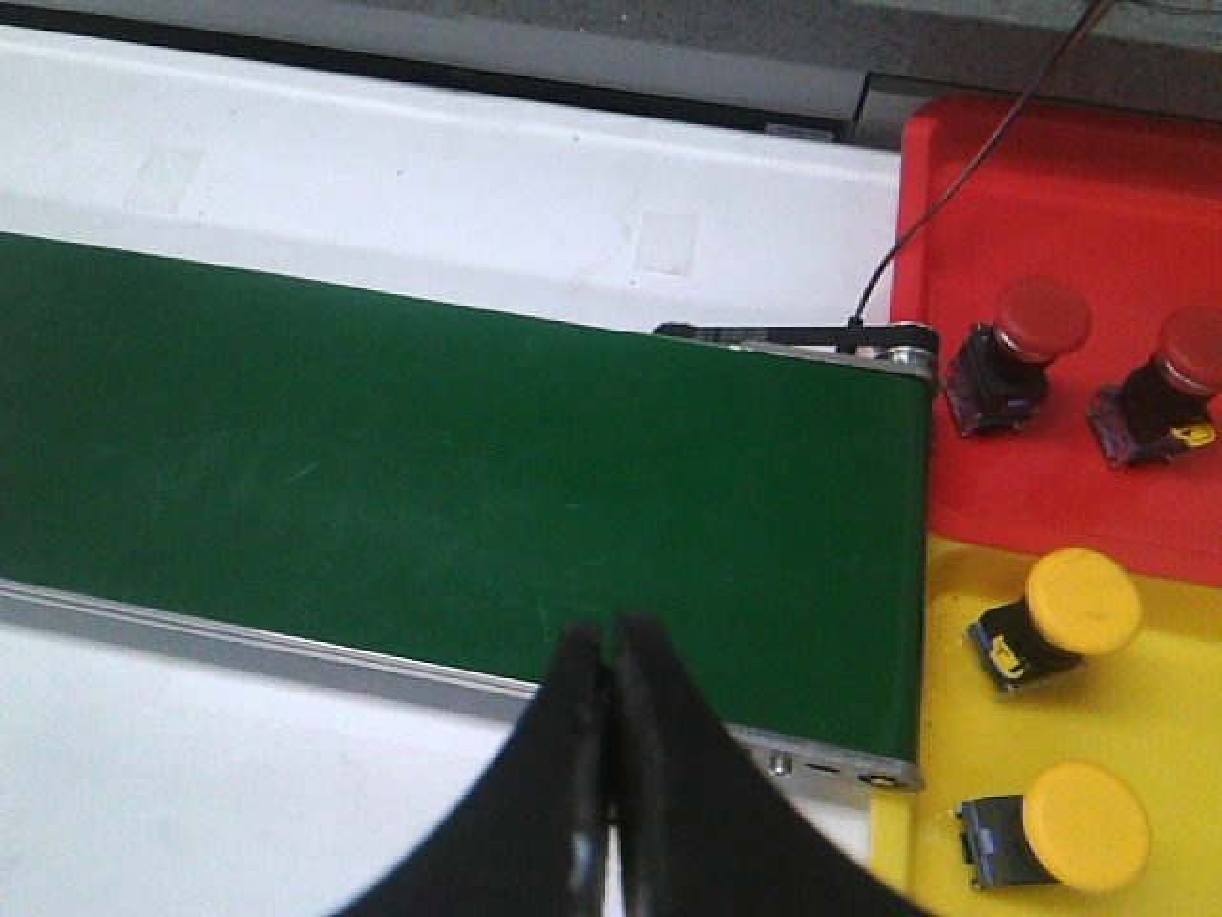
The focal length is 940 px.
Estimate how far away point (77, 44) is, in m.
0.57
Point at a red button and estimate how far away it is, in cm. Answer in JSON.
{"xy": [1041, 319], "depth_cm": 37.1}
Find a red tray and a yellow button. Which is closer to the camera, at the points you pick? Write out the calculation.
Red tray: at (1100, 201), depth ≈ 49.8 cm
Yellow button: at (1083, 820), depth ≈ 28.5 cm
Depths: 28.5 < 49.8
Answer: yellow button
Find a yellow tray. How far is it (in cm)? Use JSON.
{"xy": [1138, 715], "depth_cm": 37.3}
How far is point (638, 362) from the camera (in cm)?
37.3
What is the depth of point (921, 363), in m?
0.37
